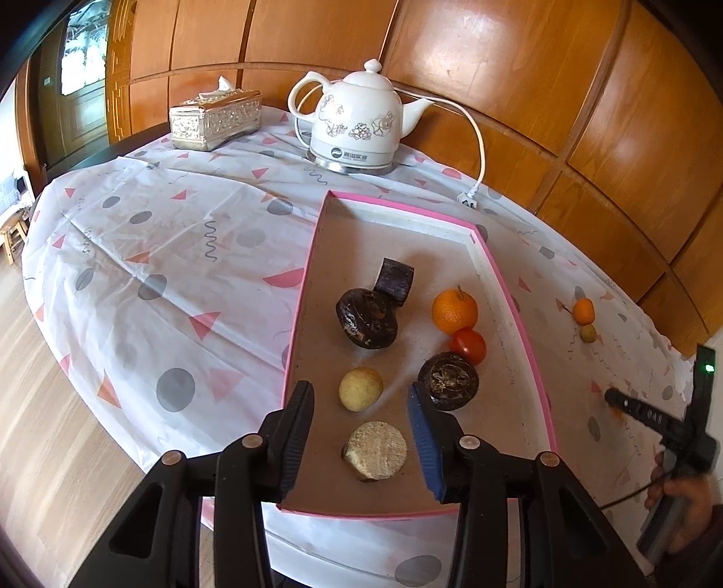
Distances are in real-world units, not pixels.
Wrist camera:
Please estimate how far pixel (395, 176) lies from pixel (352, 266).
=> About 10.2 inches
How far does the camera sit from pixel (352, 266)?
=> About 9.8 inches
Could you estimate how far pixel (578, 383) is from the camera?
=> About 9.3 inches
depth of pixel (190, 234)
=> About 9.4 inches
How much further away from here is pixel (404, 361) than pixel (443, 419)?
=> About 4.3 inches
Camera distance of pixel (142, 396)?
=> About 5.5 inches
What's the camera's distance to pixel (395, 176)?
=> About 16.5 inches
